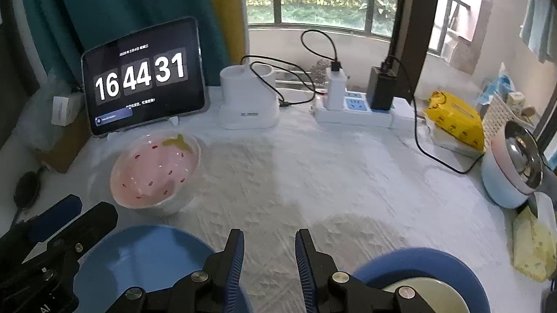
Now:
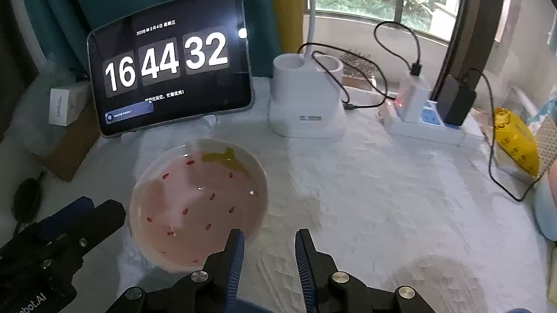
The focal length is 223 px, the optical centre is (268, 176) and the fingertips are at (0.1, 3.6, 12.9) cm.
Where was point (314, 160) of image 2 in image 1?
[248, 144]
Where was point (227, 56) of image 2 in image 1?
[187, 70]
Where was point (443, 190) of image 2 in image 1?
[366, 162]
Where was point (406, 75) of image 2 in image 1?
[327, 72]
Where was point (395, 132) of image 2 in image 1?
[323, 120]
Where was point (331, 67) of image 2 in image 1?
[263, 73]
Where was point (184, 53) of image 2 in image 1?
[155, 70]
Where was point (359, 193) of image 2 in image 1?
[280, 166]
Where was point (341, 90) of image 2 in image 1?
[274, 91]
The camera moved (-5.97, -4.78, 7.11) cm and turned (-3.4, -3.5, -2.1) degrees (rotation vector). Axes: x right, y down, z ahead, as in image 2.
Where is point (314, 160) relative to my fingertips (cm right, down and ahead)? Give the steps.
Same point in image 1: (248, 144)
Lens distortion: small
Without the rotation = (248, 144) rotated by (3.4, 3.5, 2.1) degrees = (263, 130)
Parallax in x = 263 − 314 = -51 px
Pixels from centre = 263 − 268 = -5 px
Depth = (focal length × move right − pixels from centre × move ahead) / parallax = (223 × (-5.97) − (-5) × 7.11) / (-51) = (-1331.31 − (-35.55)) / (-51) = -1295.76 / (-51) = 25.4 cm
Right of the camera = (x − centre x) × depth / focal length = (314 − 268) × 25.4 / 223 = 5.2 cm
Down from the camera = (y − centre y) × depth / focal length = (160 − 176) × 25.4 / 223 = -1.8 cm
From the fingertips = (right, down, depth) − fingertips = (5.2, -1.8, 25.4) − (0.1, 3.6, 12.9) = (5.1, -5.4, 12.5) cm
If I closed now, would that point be between the fingertips? no
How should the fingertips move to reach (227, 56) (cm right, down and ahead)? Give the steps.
Same point in image 1: (187, 70)
Lens distortion: too large to triangulate
Depth by eye ≈ 25.4 cm
Right of the camera ≈ -5.3 cm
Down from the camera ≈ -15.6 cm
From the fingertips = (right, down, depth) − fingertips = (-5.3, -15.6, 25.4) − (0.1, 3.6, 12.9) = (-5.4, -19.2, 12.5) cm
If I closed now, would that point be between the fingertips? no
